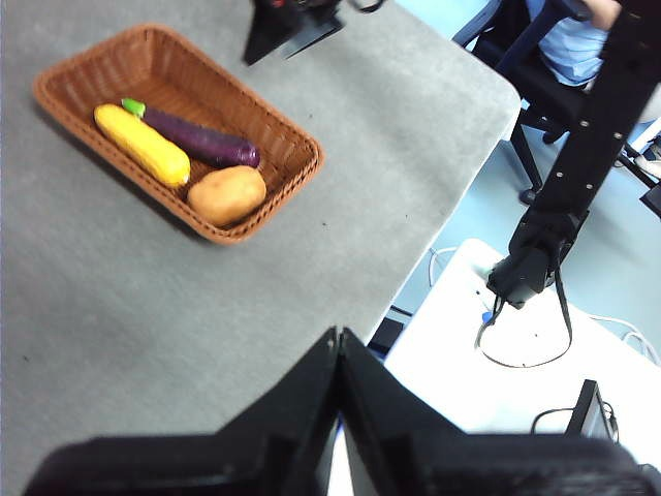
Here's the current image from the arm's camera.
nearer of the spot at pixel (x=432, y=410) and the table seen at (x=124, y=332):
the spot at pixel (x=432, y=410)
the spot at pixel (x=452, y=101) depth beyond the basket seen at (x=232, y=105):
195 millimeters
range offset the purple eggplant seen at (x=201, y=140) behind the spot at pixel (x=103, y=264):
78 millimeters
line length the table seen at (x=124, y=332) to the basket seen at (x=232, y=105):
309 millimeters
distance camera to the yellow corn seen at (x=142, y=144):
534 millimeters
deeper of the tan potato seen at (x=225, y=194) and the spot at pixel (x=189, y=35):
the spot at pixel (x=189, y=35)
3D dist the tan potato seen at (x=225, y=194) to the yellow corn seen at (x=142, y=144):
110 millimeters
